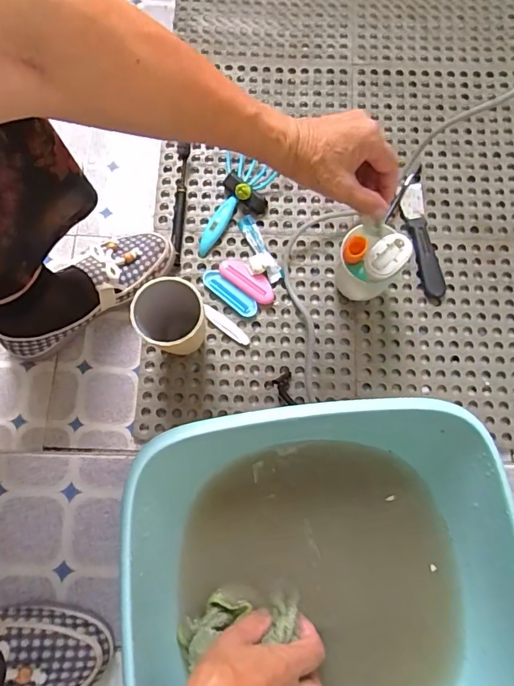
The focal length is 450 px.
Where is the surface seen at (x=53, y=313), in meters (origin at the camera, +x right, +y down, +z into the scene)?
(-0.250, -0.036, 0.556)

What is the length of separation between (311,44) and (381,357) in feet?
1.698

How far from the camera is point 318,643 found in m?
0.399

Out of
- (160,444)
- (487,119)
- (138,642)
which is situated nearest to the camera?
(160,444)

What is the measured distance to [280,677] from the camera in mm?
361

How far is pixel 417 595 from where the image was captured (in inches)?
17.19

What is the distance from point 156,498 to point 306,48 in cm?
71.0

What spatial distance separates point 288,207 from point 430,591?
505 millimetres

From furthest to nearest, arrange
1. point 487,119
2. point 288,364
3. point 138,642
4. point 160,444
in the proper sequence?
point 487,119, point 288,364, point 138,642, point 160,444

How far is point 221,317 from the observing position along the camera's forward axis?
61.9cm

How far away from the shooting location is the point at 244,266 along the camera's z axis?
2.064 feet

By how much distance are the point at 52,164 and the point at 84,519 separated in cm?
34.8

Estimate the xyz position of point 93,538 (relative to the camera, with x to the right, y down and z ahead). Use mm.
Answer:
(-167, 199, 463)

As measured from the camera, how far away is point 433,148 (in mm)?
682

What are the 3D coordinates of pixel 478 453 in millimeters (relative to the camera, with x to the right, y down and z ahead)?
(190, 95, 390)

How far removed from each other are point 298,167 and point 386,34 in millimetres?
509

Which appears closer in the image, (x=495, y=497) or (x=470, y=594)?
(x=495, y=497)

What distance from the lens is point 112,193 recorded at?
0.667 meters

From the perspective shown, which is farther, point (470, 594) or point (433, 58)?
point (433, 58)

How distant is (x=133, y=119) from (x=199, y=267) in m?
0.347

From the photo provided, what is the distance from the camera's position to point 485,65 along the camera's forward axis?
0.711 meters

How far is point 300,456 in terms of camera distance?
0.462m

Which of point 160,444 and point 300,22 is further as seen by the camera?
point 300,22
